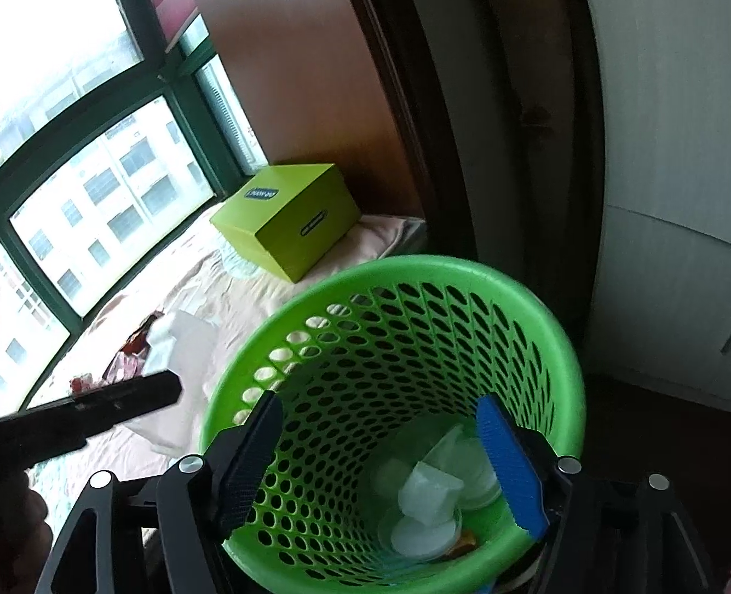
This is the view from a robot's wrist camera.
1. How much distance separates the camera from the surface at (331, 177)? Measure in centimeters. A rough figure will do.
41 centimeters
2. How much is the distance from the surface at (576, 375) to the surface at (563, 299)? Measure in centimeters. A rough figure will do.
71 centimeters
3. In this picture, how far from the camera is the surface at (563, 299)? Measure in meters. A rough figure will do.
0.75 meters
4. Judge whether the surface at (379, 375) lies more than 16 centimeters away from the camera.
Yes
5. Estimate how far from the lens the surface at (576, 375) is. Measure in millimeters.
152 millimeters
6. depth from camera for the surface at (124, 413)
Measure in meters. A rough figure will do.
0.12 meters
